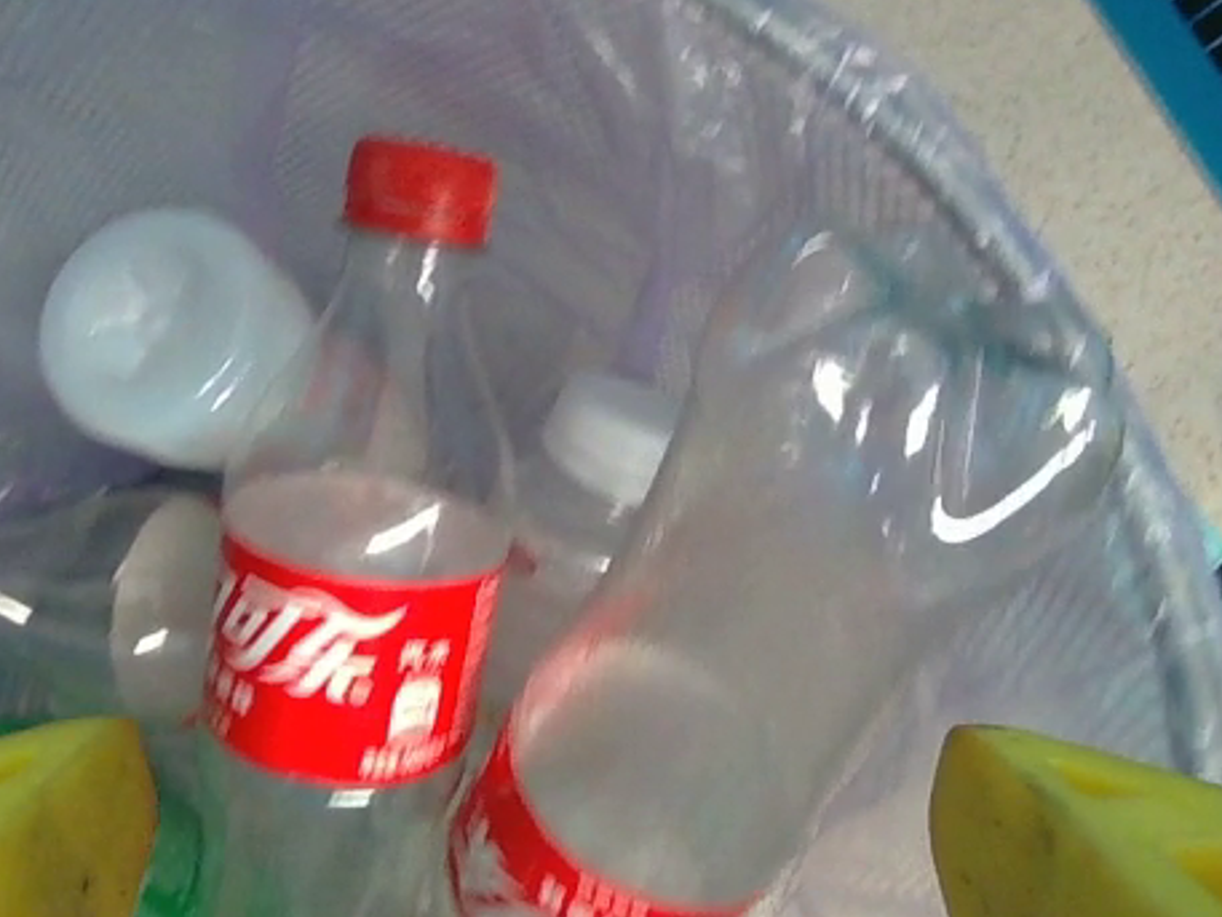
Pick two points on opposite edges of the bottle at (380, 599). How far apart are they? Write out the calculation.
Physical span: about 5.3 cm
Opposite edges: (223, 583), (489, 611)
Apparent span = sqrt((489 - 223)^2 + (611 - 583)^2) = 267 px
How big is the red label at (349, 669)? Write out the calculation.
Physical span: about 5.4 cm
Opposite edges: (211, 651), (474, 686)
Apparent span = sqrt((474 - 211)^2 + (686 - 651)^2) = 265 px
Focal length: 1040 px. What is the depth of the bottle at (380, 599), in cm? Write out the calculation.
Distance from the camera = focal length * physical span / apparent span = 1040 * 5.3 / 267 = 20.6 cm
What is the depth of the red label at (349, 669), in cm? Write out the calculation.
Distance from the camera = focal length * physical span / apparent span = 1040 * 5.4 / 265 = 21.2 cm
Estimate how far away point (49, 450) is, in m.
0.250
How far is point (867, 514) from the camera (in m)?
0.185
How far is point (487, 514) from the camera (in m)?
0.219
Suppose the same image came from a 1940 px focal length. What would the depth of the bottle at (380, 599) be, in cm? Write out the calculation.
Distance from the camera = focal length * physical span / apparent span = 1940 * 5.3 / 267 = 38.5 cm
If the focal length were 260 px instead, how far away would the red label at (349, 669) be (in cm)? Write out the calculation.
Distance from the camera = focal length * physical span / apparent span = 260 * 5.4 / 265 = 5.3 cm
